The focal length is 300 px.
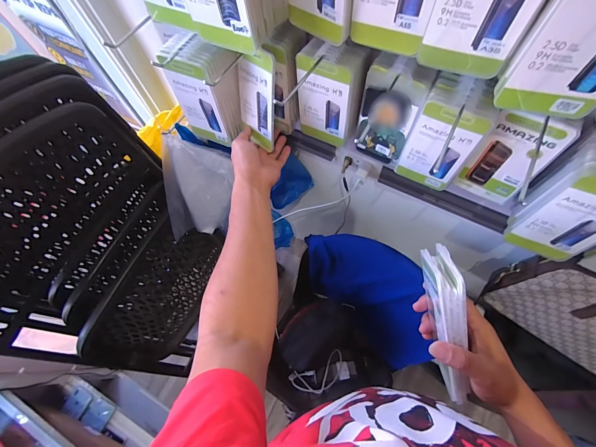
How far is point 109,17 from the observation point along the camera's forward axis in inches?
26.78

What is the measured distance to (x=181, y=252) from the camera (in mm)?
874

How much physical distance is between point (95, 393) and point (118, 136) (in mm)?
916

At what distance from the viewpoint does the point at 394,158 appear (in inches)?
20.64

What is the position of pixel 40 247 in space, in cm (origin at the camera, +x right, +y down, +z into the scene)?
(-57.5, 5.3, 66.9)

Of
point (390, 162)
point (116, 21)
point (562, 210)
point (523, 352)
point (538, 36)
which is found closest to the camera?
point (538, 36)

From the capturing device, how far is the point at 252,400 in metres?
0.254

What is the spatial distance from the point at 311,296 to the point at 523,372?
64.3 centimetres

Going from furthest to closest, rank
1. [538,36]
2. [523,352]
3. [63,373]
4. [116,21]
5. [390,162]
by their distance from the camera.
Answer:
1. [63,373]
2. [523,352]
3. [116,21]
4. [390,162]
5. [538,36]

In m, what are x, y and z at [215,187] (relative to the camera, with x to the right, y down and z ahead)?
(-0.190, -0.084, 0.687)

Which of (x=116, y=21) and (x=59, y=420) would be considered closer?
(x=116, y=21)

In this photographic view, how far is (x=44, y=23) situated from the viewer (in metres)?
0.919

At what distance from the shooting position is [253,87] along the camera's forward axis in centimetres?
48.8

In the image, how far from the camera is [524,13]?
277 millimetres

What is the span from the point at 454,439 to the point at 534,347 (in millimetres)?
763

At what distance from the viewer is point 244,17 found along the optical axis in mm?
333

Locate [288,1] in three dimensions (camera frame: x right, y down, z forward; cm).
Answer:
(-1.1, -27.8, 37.6)

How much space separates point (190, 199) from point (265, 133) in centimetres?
36.0

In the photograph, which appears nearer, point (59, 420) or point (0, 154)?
point (0, 154)

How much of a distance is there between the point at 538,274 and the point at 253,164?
58.7cm

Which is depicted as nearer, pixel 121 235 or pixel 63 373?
pixel 121 235

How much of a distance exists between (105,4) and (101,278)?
0.619 metres

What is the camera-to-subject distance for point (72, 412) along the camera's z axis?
975 mm
